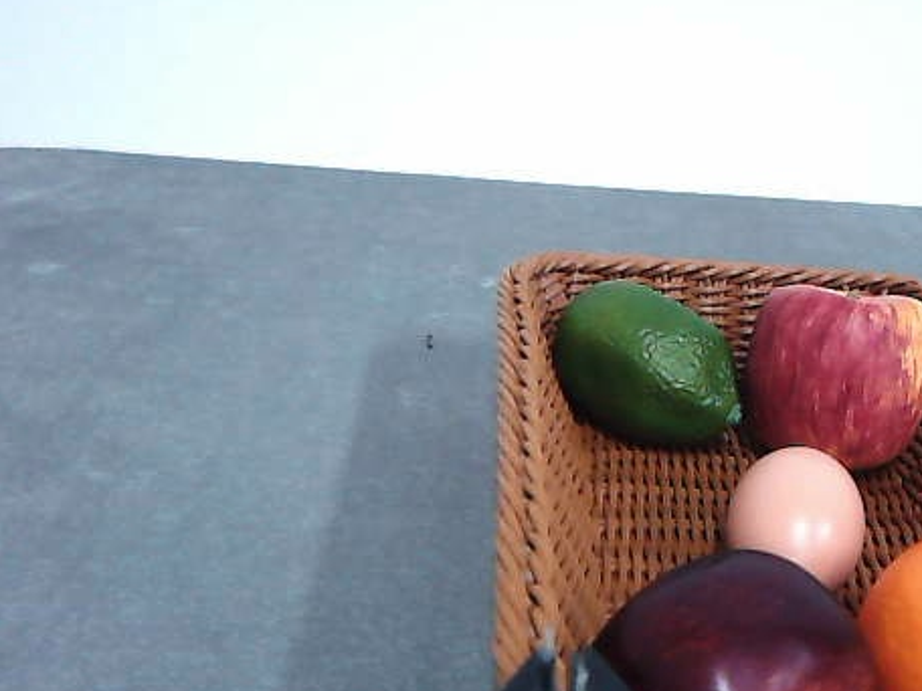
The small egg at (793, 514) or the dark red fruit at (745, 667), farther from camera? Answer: The small egg is farther.
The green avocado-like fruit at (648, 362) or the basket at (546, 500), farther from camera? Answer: The green avocado-like fruit is farther.
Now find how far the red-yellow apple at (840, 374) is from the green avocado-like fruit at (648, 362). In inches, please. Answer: Looks like 2.8 in.
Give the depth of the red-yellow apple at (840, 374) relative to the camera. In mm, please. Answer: Close to 334 mm.
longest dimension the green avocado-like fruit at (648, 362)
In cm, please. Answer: Roughly 8.3 cm.
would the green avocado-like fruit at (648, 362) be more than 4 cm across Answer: Yes.
